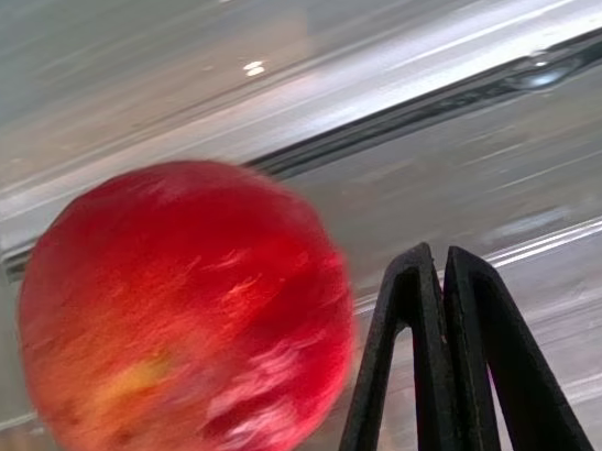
point (567,311) camera distance (m):
0.229
lens-to-point (412,205) distance (m):
0.243
point (35,207)-point (601,404) closer to camera:
point (601,404)
point (526,245) distance to camera (m):
0.234
point (35,207) distance from point (412,205) (m):
0.133
direct distance point (526,245)–point (567,311) (m):
0.026
